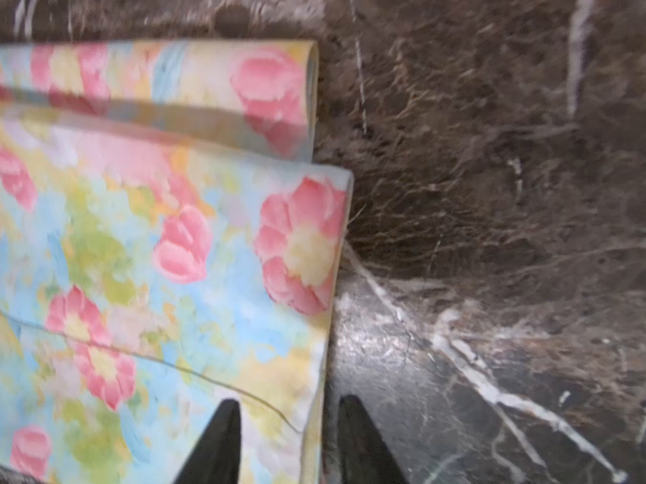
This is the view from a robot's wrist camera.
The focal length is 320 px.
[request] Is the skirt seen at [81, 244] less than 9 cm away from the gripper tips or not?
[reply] no
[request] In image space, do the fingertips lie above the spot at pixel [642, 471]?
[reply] yes
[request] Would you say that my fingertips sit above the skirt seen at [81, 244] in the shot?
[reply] no
